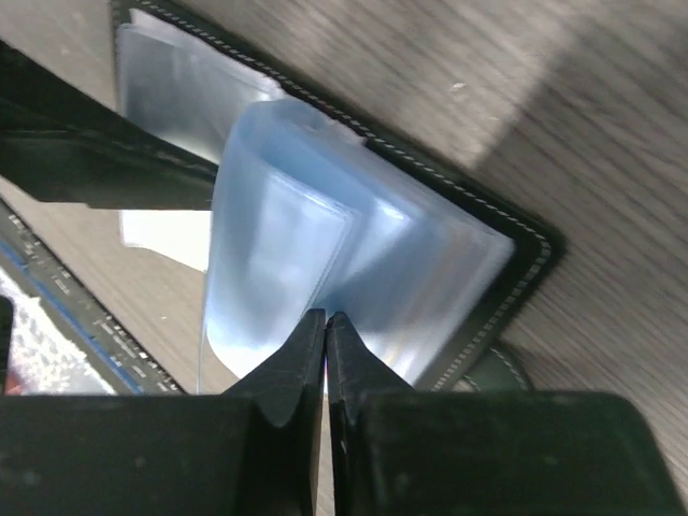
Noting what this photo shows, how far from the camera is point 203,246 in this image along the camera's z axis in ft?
0.619

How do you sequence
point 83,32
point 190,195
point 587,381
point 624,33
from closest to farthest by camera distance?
point 624,33, point 587,381, point 190,195, point 83,32

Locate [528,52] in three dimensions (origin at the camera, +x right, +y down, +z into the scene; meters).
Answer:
(0.038, -0.042, 0.096)

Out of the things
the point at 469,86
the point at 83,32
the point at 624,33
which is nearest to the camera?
the point at 624,33

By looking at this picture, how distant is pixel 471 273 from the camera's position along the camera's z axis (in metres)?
0.121

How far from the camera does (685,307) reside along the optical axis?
10.3 centimetres

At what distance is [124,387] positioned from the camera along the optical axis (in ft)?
1.215

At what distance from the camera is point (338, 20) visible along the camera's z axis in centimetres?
11.6

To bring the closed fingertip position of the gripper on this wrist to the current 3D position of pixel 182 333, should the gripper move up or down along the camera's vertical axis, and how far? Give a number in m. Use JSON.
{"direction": "down", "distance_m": 0.023}

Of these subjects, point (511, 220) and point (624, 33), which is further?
point (511, 220)

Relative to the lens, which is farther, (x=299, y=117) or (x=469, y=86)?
(x=299, y=117)

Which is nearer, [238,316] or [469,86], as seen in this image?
[469,86]

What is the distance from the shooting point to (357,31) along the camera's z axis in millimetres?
115

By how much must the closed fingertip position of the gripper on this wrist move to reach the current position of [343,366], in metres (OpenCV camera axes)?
(0.006, 0.002, -0.054)

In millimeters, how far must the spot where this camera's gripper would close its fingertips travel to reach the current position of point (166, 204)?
66

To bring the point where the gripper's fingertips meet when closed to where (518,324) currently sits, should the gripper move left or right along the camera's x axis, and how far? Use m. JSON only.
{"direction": "right", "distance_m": 0.055}

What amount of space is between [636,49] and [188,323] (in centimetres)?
22.6

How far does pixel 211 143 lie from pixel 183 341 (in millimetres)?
146

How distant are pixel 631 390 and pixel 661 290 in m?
0.032

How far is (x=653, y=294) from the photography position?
106 millimetres

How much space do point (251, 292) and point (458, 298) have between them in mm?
63

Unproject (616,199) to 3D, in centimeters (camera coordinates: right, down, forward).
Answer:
(5.8, -1.3, 10.0)

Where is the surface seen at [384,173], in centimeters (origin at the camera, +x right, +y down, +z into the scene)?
(1.0, -2.2, 12.0)

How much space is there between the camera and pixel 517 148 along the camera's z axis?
0.107 m

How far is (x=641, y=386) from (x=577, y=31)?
0.087 metres

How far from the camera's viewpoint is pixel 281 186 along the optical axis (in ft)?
0.393

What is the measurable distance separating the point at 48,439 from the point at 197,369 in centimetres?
25.9
